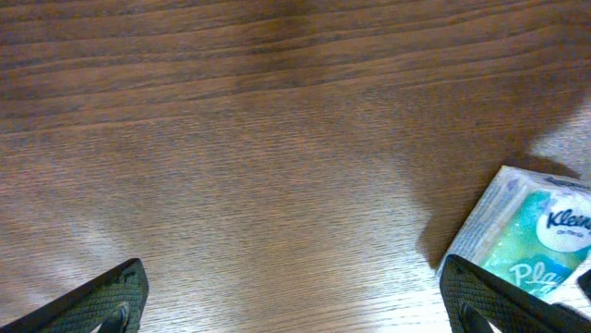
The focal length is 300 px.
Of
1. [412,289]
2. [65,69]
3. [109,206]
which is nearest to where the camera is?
[65,69]

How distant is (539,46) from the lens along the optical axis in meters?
0.12

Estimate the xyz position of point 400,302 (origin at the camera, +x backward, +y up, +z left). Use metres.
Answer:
(-0.187, -0.084, -0.065)

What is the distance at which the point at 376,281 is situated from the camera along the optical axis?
177 mm

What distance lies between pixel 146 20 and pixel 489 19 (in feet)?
0.42

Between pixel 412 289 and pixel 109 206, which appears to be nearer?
pixel 109 206

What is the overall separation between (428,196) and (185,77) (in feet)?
0.41

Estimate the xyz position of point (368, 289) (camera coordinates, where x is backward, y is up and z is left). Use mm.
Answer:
(-180, -74, -44)

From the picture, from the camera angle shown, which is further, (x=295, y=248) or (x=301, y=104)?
(x=295, y=248)

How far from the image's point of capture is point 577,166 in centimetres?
14.9

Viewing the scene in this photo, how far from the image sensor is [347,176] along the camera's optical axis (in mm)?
142

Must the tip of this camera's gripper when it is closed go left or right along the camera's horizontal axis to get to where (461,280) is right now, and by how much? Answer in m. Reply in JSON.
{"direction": "right", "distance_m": 0.048}

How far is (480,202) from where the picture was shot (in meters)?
0.15

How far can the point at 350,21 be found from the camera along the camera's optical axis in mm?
112

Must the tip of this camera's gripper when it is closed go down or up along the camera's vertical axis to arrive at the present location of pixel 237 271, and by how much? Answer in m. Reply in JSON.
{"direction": "down", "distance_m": 0.024}

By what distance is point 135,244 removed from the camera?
152mm

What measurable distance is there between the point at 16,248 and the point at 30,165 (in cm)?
5.1

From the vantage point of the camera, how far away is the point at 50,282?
0.16 metres

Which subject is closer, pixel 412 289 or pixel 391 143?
pixel 391 143

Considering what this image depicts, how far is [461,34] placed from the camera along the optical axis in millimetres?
117

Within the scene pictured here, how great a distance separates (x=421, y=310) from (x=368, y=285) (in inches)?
1.81

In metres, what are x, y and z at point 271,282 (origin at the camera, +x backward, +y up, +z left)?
(-0.170, -0.066, 0.014)

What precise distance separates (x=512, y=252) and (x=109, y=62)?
189mm

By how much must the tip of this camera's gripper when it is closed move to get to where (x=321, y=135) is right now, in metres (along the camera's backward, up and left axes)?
(-0.037, 0.048, -0.012)

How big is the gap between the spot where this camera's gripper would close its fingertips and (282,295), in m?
0.09

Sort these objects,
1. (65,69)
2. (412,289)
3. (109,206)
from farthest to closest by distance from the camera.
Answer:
1. (412,289)
2. (109,206)
3. (65,69)

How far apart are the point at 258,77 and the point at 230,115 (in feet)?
0.06
